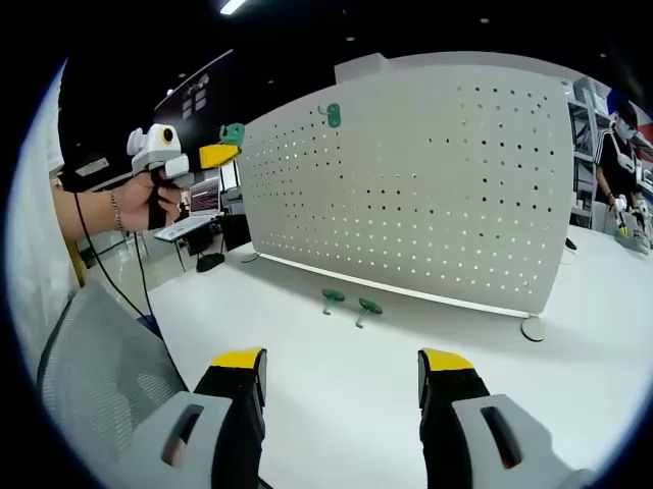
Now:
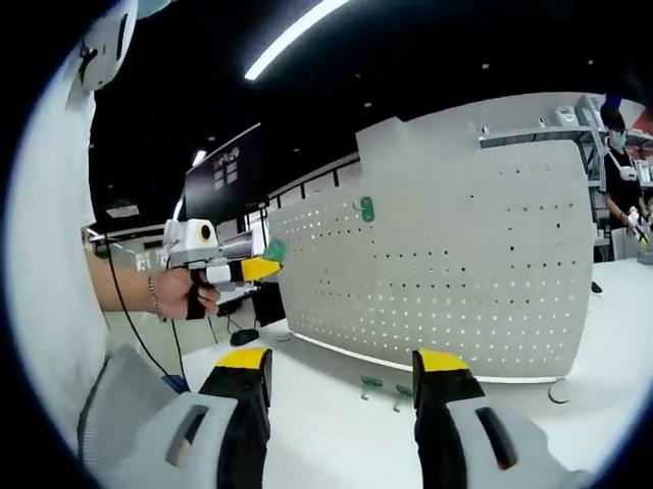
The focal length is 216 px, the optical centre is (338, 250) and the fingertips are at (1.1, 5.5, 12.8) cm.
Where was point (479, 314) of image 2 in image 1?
[446, 243]
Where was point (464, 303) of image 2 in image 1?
[431, 229]
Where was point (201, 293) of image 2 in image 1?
[161, 194]
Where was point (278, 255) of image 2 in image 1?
[236, 139]
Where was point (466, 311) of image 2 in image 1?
[433, 238]
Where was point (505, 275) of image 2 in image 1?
[476, 207]
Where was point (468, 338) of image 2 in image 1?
[435, 267]
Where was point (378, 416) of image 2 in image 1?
[340, 332]
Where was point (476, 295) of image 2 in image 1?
[444, 224]
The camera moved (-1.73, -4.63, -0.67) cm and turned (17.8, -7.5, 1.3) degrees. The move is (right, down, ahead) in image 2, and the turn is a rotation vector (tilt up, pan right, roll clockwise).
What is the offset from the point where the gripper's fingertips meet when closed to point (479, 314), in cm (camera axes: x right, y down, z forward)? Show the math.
Match in image 1: (446, 243)
Lens distortion: too large to triangulate
Estimated depth ≈ 26.7 cm
Right of the camera ≈ 21.2 cm
Down from the camera ≈ 9.7 cm
From the fingertips = (right, down, depth) - fingertips = (21.2, 9.7, 26.7) - (1.1, 5.5, 12.8) = (20.1, 4.2, 13.9) cm
Would the fingertips close on that exact spot? no
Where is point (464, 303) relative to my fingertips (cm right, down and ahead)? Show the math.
Match in image 1: (431, 229)
Lens distortion: too large to triangulate
Estimated depth ≈ 28.2 cm
Right of the camera ≈ 19.2 cm
Down from the camera ≈ 8.0 cm
From the fingertips = (right, down, depth) - fingertips = (19.2, 8.0, 28.2) - (1.1, 5.5, 12.8) = (18.1, 2.5, 15.4) cm
Would the fingertips close on that exact spot? no
